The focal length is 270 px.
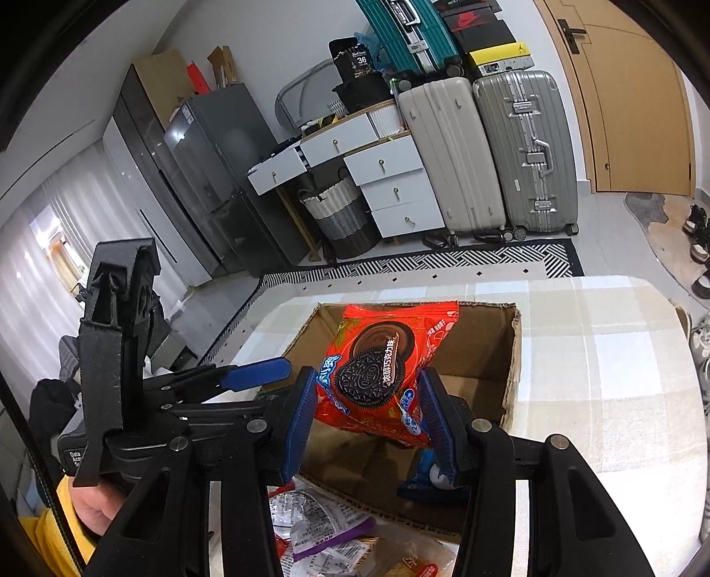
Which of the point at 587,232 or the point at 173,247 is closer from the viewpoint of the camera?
the point at 587,232

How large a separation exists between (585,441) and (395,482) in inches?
7.33

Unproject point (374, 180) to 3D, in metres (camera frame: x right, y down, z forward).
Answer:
(0.036, -0.727, 1.439)

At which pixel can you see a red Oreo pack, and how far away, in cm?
(377,368), 12.7 cm

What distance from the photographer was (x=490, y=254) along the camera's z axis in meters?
1.28

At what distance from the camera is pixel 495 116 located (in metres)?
0.92

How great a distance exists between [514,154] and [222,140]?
1.93m

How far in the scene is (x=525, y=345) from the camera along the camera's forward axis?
0.911ft

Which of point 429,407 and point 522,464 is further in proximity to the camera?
point 429,407

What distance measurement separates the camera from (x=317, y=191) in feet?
5.49

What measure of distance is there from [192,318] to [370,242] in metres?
2.11

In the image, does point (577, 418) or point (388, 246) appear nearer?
point (577, 418)

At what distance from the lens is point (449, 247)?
4.864 ft

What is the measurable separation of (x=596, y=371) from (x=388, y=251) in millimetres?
1632

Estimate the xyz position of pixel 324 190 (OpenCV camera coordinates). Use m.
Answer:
(-0.279, -0.746, 1.608)

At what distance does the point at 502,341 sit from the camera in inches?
8.57

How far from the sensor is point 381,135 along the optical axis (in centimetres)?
123.1

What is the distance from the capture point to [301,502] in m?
0.18
